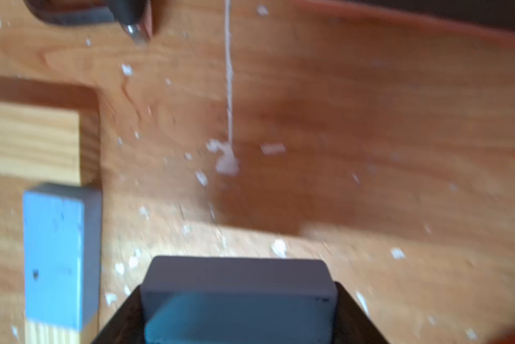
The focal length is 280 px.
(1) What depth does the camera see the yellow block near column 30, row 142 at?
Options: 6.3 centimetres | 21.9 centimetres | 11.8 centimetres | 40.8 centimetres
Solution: 11.8 centimetres
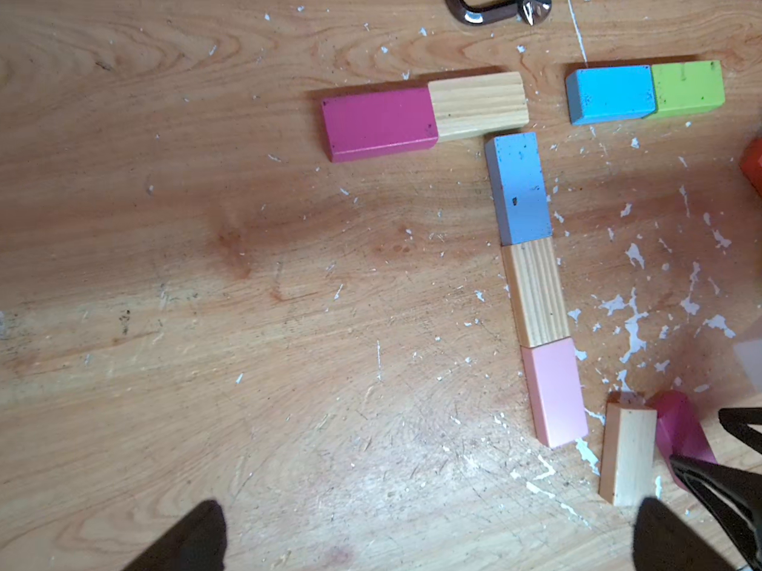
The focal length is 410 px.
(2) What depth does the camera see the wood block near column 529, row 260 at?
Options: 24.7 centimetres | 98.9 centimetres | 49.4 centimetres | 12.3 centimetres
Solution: 24.7 centimetres
